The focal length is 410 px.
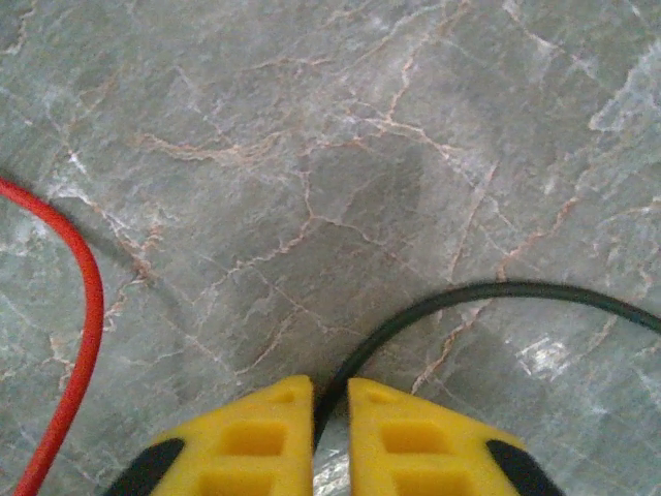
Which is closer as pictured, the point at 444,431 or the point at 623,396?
the point at 444,431

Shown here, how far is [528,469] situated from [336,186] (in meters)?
0.059

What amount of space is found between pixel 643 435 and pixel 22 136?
6.04 inches

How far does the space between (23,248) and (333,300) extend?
71 mm

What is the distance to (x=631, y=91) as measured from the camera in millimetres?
81

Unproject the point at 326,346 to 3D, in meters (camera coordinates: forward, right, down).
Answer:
(0.091, -0.002, 0.023)

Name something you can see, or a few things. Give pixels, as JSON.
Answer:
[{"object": "red cable", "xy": [88, 300]}, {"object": "black cable", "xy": [465, 300]}]

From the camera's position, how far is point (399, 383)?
0.092 meters

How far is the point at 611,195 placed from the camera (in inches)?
3.30

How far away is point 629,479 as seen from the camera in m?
0.093

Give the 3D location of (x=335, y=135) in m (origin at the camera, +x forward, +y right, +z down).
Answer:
(0.084, 0.000, -0.023)

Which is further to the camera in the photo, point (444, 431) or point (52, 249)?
point (52, 249)

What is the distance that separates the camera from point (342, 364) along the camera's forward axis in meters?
0.092

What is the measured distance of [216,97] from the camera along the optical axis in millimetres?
84

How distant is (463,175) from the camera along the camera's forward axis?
0.084 meters

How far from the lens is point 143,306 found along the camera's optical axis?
0.091 metres

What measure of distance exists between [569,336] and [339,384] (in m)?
0.052
